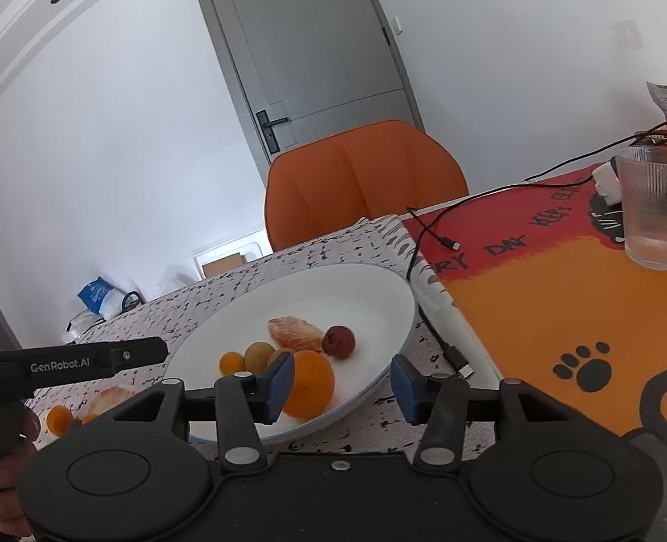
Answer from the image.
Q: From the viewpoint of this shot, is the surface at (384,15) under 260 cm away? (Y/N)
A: Y.
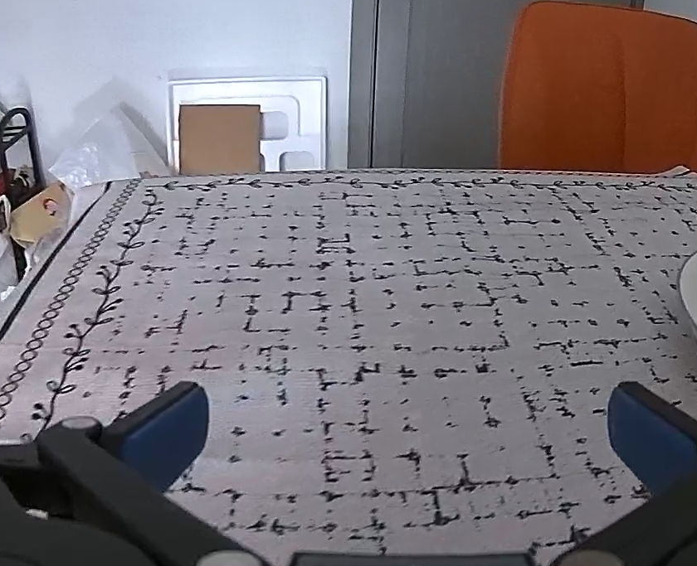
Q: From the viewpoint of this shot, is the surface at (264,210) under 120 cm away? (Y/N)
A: Y.
